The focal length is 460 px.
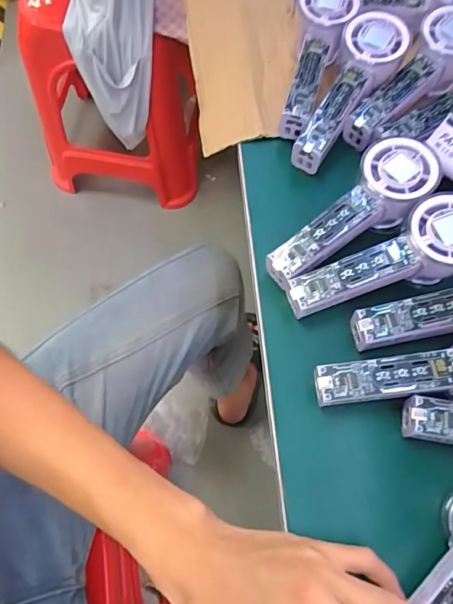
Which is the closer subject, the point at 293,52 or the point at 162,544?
the point at 162,544

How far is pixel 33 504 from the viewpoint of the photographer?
0.441 metres

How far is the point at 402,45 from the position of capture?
1.301ft

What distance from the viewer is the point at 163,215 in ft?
4.319

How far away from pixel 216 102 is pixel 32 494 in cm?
41.6

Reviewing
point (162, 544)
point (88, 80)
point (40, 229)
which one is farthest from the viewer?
point (40, 229)

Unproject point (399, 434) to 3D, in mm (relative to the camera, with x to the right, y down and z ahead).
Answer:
(122, 94, 332)

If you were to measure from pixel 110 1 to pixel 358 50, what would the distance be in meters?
0.623

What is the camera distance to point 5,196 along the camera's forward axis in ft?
4.421

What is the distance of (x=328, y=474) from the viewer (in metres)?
0.344

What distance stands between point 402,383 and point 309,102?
0.252 m

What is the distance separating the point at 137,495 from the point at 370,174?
0.928ft

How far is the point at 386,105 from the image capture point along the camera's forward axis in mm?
403

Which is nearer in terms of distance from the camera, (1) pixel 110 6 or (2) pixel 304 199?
(2) pixel 304 199

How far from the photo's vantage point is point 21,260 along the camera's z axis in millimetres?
1354

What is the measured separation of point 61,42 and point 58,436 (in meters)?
0.901

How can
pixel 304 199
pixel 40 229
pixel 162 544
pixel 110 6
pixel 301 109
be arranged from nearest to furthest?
pixel 162 544
pixel 301 109
pixel 304 199
pixel 110 6
pixel 40 229

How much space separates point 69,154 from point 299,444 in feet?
3.514

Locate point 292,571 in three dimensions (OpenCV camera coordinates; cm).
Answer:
(3.7, 14.9, 25.9)

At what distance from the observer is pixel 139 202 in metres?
1.309

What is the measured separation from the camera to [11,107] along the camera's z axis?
4.684 ft

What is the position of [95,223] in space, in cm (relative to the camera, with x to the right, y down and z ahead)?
(-38.5, -23.0, 133.6)
